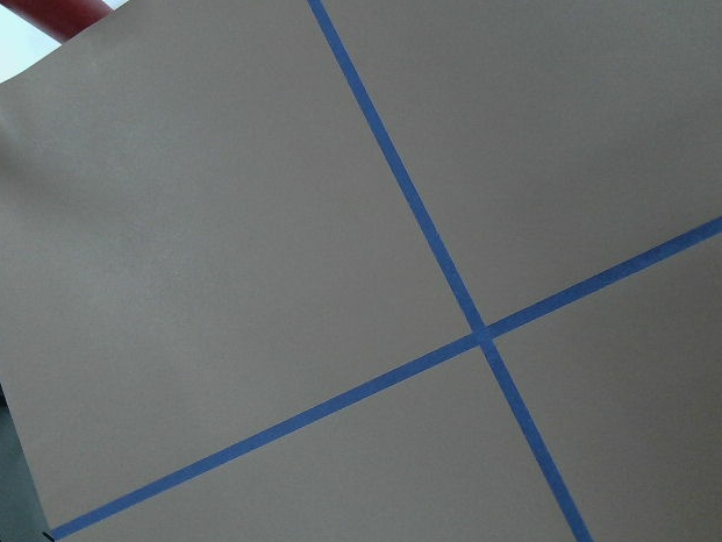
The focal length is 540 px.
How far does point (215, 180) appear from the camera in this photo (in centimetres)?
45.2

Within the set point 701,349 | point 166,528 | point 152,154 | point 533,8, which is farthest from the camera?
point 152,154

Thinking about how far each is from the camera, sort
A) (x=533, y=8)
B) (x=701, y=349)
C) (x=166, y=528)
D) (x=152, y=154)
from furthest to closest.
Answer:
(x=152, y=154) > (x=166, y=528) > (x=533, y=8) > (x=701, y=349)

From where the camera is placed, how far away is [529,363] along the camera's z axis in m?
0.384

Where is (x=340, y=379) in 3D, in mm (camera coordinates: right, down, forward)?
(-16, 83, 413)

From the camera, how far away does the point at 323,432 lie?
0.412 m

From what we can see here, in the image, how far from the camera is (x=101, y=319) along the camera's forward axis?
46.3 centimetres

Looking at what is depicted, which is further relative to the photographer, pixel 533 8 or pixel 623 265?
pixel 533 8

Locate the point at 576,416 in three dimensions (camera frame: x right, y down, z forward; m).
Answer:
(0.149, 0.101, 0.374)

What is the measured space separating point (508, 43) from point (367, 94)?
0.369 ft

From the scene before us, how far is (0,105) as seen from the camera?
508 mm

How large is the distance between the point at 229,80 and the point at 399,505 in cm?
36.5

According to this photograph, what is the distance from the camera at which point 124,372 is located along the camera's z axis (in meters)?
0.454

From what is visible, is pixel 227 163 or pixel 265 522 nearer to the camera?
pixel 265 522

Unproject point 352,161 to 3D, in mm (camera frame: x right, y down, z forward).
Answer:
(-6, -87, 427)

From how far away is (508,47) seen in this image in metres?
0.408

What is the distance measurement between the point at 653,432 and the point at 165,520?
0.372 metres

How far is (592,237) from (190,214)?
0.316m

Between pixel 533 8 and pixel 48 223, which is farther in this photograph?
pixel 48 223

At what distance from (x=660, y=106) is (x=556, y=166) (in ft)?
0.267

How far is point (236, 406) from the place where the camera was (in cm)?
42.9

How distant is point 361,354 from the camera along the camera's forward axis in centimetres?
41.1

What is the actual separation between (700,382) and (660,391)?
0.025m
